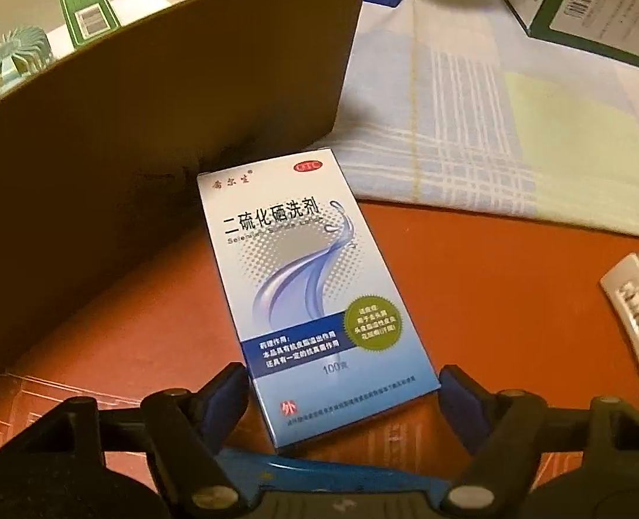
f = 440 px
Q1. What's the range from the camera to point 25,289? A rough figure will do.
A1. 6 inches

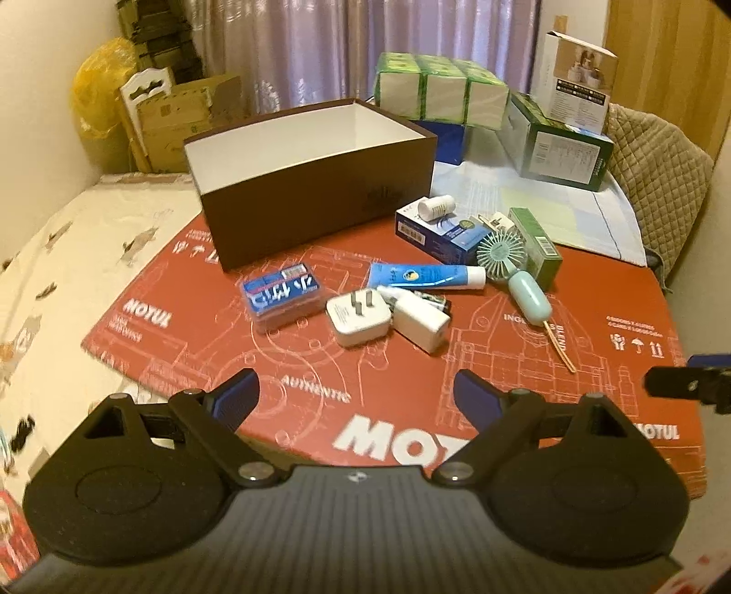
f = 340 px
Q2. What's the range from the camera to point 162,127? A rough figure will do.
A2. 45 inches

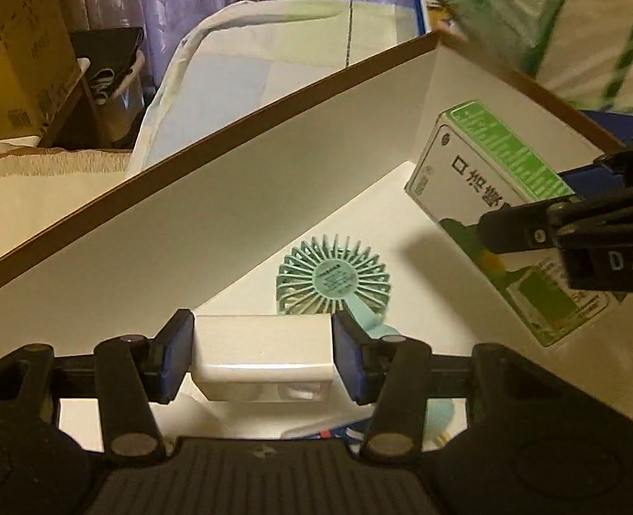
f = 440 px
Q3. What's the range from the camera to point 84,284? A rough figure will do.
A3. 7 inches

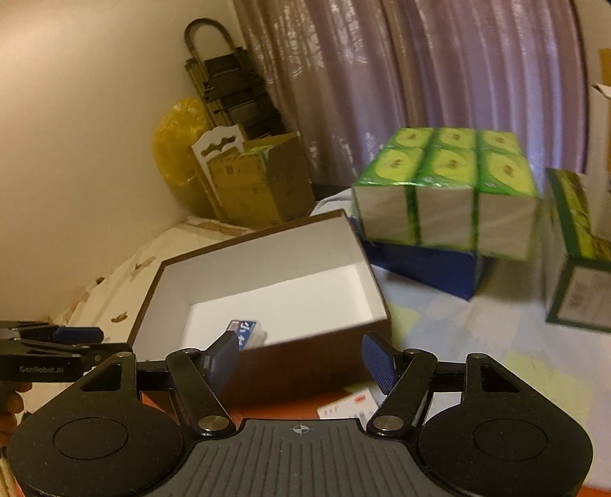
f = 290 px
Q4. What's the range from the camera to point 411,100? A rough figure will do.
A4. 48 inches

